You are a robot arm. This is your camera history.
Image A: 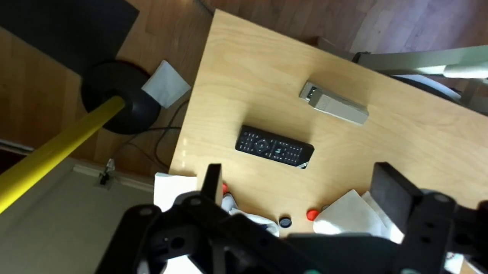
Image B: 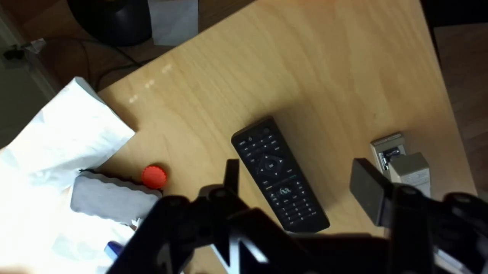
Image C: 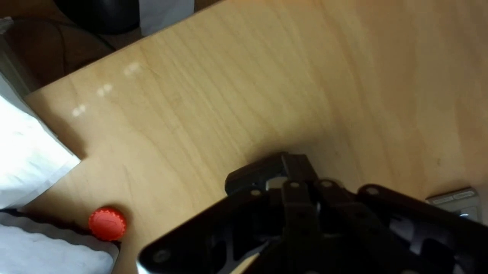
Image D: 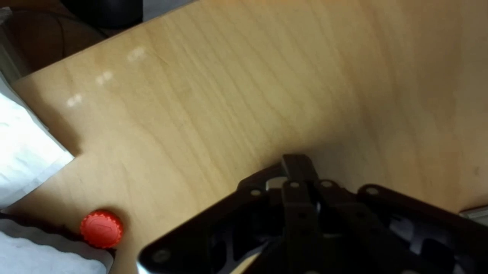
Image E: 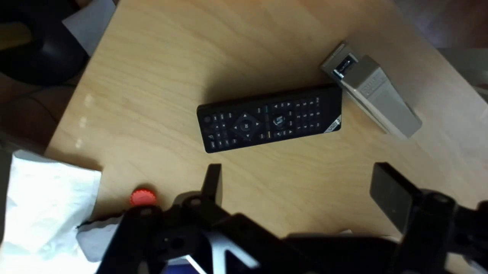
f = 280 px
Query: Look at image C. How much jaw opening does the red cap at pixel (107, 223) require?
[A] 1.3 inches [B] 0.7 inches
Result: [A] 1.3 inches
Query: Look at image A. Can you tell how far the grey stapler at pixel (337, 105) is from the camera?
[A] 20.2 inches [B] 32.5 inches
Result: [A] 20.2 inches
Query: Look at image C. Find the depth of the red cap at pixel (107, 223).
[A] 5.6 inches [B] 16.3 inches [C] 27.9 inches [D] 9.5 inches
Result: [D] 9.5 inches
